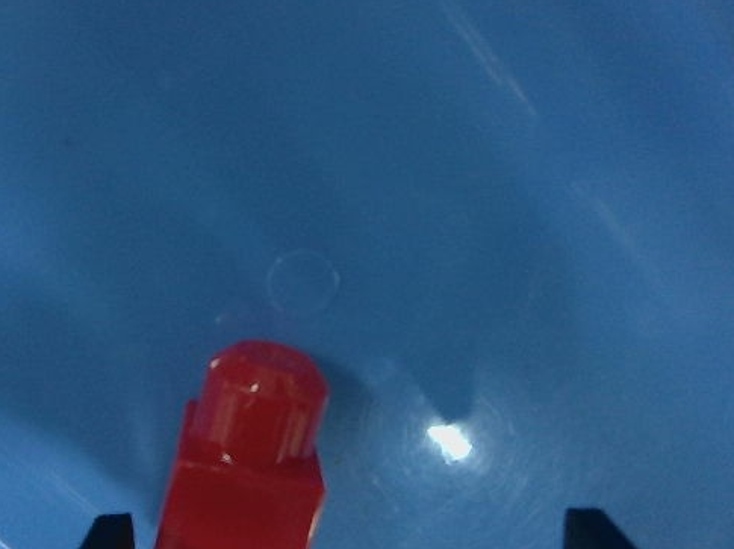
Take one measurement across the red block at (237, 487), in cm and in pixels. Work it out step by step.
Physical span ≈ 3.0 cm
Edges: (173, 473), (319, 506)
Span in the image = √((319 − 173)² + (506 − 473)²) = 150 px
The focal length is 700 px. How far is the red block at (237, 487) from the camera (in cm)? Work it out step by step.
Distance from the camera = focal length × physical span ÷ span in the image = 700 × 3.0 ÷ 150 = 14.0 cm
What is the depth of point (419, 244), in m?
0.161
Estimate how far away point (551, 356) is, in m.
0.170
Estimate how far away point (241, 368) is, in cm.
14.5
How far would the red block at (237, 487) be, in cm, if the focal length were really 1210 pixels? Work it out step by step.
Distance from the camera = focal length × physical span ÷ span in the image = 1210 × 3.0 ÷ 150 = 24.2 cm
